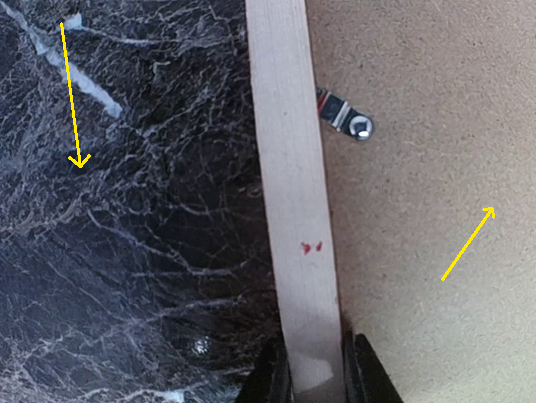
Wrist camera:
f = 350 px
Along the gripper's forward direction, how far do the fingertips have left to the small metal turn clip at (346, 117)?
~34 millimetres
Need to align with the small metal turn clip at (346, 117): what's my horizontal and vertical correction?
Right by 8 millimetres / up by 59 millimetres
